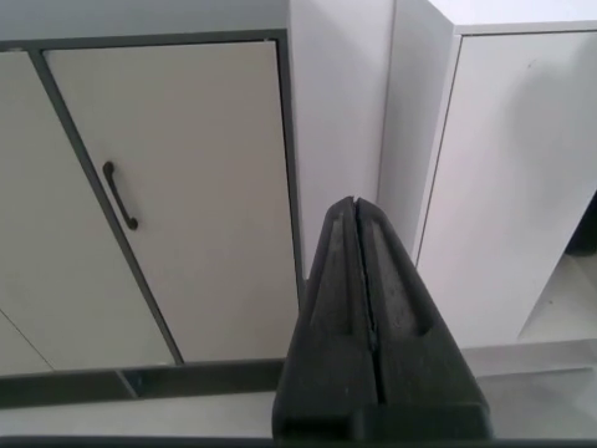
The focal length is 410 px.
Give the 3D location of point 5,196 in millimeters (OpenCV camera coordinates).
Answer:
(-356, -34, 526)

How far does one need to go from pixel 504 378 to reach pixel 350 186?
54.3cm

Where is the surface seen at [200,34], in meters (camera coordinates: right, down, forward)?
(-0.090, -0.175, 0.391)

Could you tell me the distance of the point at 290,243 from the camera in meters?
0.568

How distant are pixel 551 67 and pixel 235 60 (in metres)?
0.318

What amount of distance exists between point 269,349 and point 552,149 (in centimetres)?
55.2

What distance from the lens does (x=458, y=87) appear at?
420mm

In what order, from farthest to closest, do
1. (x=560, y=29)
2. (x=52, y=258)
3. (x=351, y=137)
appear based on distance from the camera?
(x=351, y=137) → (x=52, y=258) → (x=560, y=29)

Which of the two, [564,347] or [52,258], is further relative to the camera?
[564,347]

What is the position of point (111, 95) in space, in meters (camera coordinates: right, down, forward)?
(-0.190, -0.131, 0.434)

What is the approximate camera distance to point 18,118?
456 mm

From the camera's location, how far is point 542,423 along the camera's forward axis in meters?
0.812

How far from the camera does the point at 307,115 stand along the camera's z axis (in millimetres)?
733

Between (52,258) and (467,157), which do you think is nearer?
(467,157)

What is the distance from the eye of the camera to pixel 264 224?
1.787 feet

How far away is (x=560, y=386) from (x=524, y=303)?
0.313 metres

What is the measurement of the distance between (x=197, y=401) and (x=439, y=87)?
2.549 feet

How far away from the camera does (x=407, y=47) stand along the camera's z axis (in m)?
0.557

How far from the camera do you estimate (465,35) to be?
0.389m

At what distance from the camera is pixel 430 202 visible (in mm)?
524

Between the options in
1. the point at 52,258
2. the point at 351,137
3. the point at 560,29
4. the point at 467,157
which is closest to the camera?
the point at 560,29

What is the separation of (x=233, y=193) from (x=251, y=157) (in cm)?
5.9

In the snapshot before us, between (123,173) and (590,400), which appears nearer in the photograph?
(123,173)
